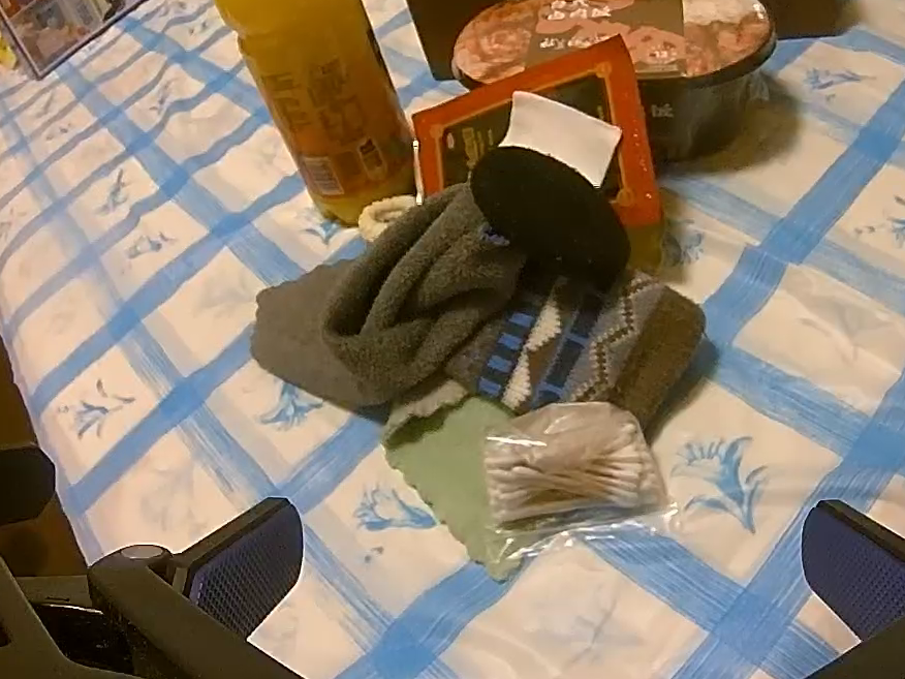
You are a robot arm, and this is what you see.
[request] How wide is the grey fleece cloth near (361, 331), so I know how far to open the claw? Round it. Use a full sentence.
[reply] For the grey fleece cloth near (361, 331), the width is 0.07 m.
